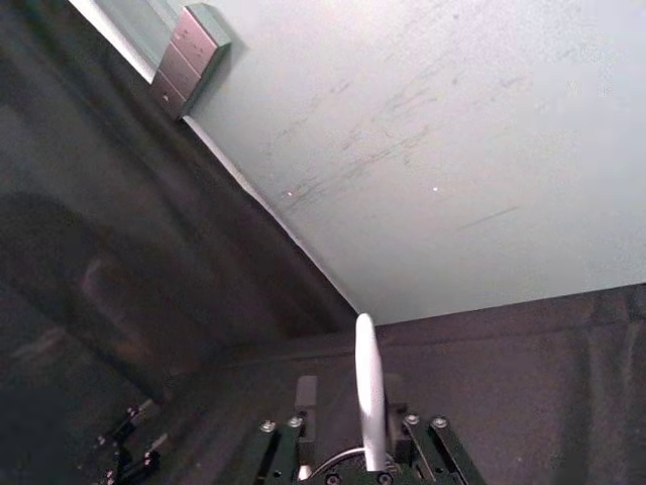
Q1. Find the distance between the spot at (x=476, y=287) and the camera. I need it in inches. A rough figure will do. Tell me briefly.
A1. Depth: 32 inches.

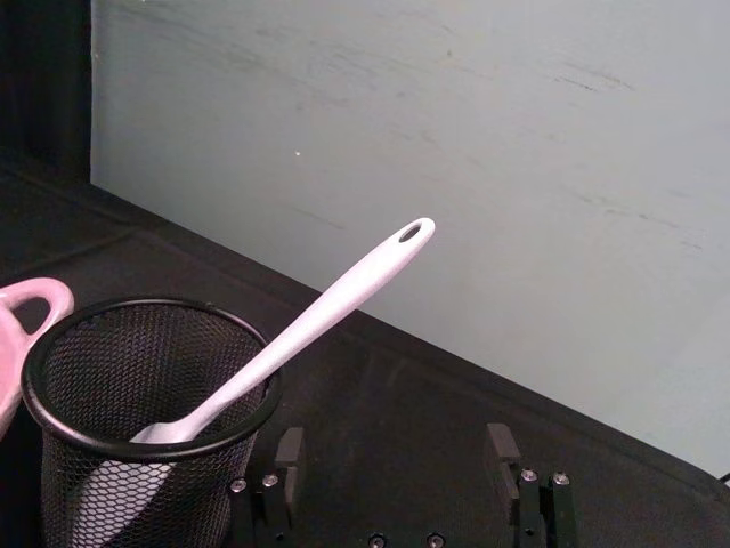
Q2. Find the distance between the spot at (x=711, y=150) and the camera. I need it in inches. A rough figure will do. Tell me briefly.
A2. Depth: 22 inches.

